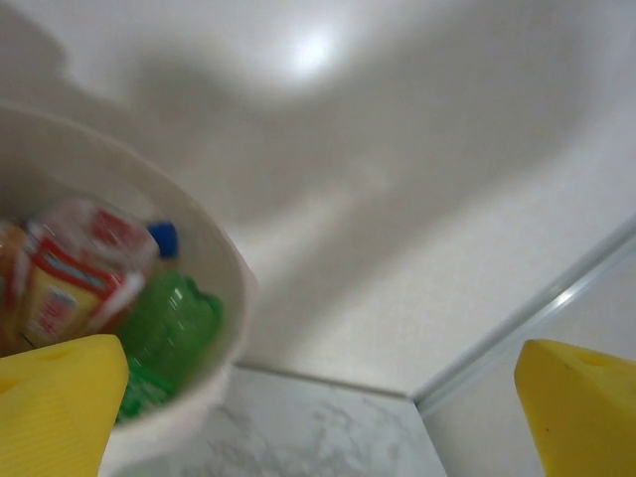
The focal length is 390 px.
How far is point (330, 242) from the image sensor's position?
1.724 feet

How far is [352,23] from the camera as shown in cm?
35.3

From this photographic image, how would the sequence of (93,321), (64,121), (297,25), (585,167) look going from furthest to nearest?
(585,167), (297,25), (64,121), (93,321)

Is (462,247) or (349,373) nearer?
(462,247)

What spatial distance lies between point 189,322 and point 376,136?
0.285 metres

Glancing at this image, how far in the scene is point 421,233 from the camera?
1.827 ft

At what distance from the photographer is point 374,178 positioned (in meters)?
0.473

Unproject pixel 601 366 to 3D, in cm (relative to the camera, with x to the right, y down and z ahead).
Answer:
(5.7, 2.6, 7.7)

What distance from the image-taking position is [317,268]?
55.2 centimetres

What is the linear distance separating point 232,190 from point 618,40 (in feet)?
1.525

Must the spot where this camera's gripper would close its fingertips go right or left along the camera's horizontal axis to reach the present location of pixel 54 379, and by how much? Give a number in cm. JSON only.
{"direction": "left", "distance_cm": 5.0}

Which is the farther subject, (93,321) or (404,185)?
(404,185)

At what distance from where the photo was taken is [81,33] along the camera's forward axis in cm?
31.2

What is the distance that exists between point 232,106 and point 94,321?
0.808 feet

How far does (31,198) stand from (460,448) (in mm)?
877

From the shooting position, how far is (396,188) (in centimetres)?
49.0

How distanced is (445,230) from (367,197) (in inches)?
5.98

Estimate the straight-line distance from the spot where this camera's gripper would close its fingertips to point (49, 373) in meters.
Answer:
0.056

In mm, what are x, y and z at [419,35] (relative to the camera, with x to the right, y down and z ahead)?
(100, -195, 374)

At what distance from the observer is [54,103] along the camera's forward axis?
0.339 m

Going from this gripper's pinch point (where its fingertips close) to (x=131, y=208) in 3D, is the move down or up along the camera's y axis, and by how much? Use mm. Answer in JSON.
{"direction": "up", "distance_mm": 56}

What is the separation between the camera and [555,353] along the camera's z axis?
8.2 cm

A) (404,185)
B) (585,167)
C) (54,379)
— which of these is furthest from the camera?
(585,167)

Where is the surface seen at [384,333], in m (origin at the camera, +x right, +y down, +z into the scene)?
(0.122, 0.175, 0.705)

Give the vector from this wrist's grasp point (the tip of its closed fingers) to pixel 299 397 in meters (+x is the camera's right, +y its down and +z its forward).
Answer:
(-0.031, 0.250, 0.577)

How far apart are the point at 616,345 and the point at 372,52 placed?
66.4cm
